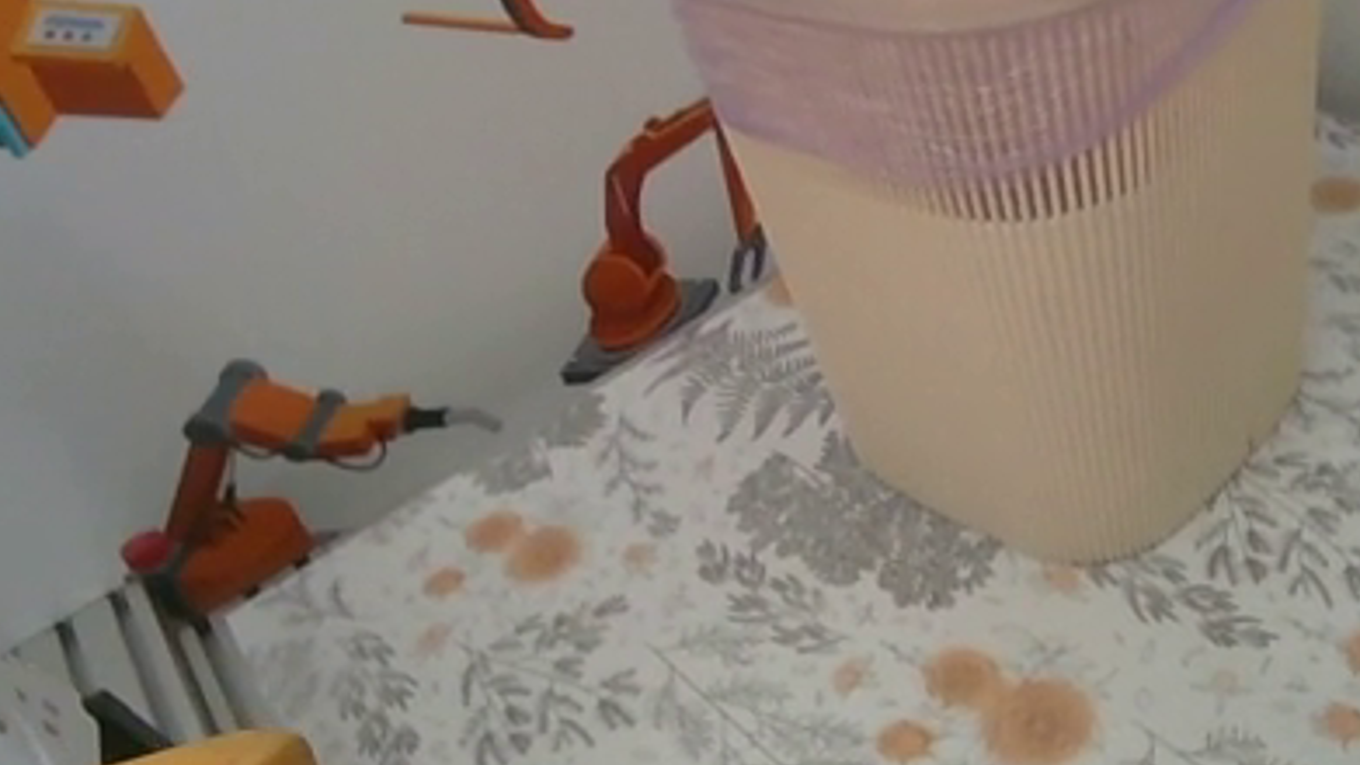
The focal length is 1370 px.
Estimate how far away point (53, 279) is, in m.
0.69
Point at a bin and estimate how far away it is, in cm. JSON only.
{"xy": [1013, 74], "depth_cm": 45.8}
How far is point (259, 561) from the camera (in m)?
0.82
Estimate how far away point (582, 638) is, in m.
0.66
